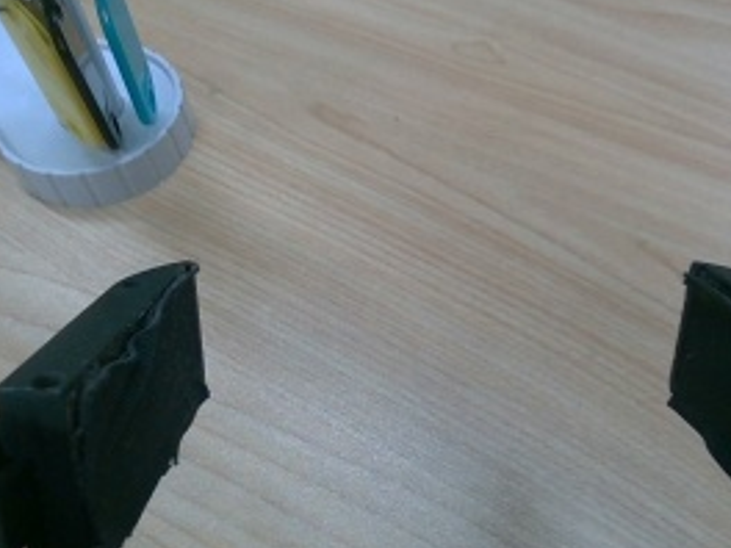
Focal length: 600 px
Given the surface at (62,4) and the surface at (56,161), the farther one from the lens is the surface at (56,161).
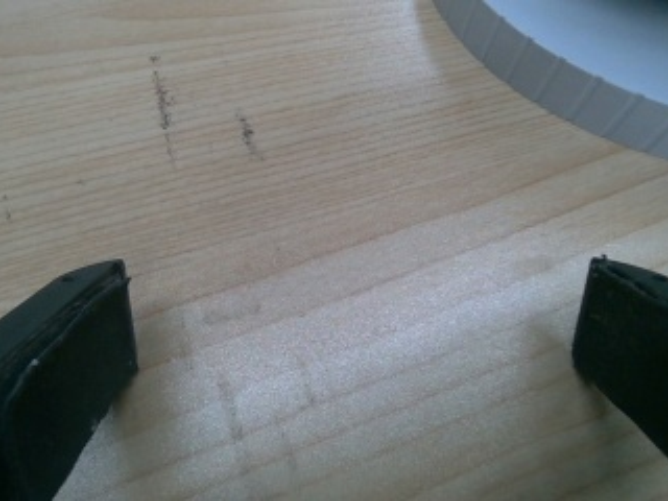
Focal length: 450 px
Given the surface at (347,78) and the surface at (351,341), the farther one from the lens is the surface at (347,78).
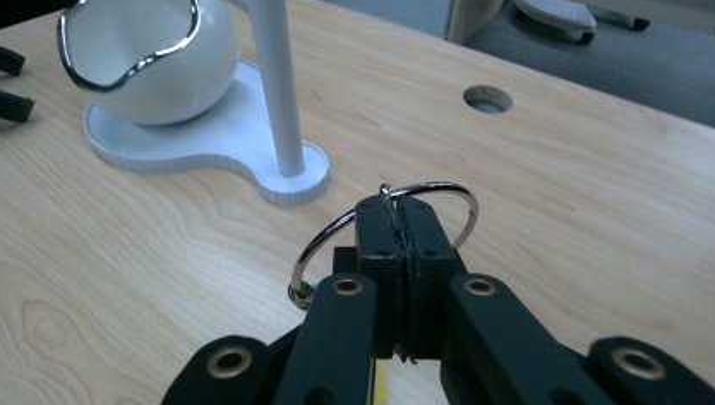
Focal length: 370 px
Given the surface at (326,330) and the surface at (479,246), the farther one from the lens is the surface at (479,246).
